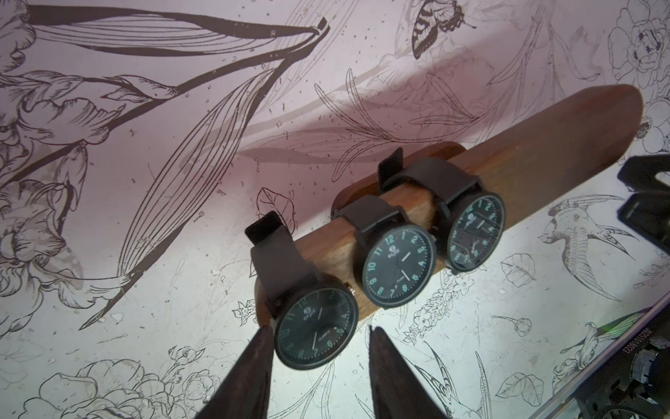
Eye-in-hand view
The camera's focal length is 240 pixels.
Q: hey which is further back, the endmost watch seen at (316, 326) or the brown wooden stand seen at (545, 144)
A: The brown wooden stand.
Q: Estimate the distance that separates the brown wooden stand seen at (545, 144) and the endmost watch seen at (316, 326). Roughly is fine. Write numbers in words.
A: Fifteen centimetres.
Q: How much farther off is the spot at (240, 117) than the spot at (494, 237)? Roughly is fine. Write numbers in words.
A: Five centimetres.
